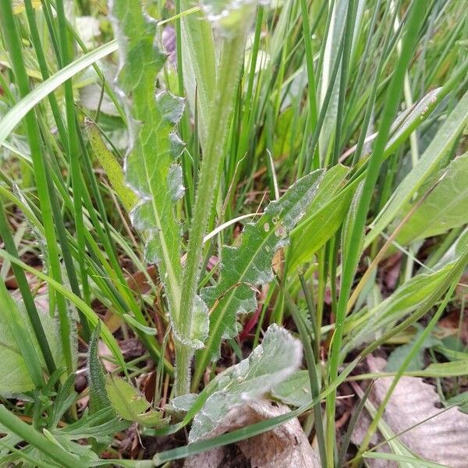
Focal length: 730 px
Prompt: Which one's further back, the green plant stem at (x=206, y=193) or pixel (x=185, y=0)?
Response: Pixel (x=185, y=0) is deeper.

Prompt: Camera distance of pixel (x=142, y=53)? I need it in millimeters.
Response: Somewhere near 321 mm.

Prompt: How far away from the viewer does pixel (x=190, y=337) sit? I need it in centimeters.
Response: 38.0 cm, roughly.

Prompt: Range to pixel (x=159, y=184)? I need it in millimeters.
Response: Close to 360 mm.

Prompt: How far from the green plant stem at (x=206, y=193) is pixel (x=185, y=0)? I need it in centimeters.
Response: My estimate is 15.4 cm.

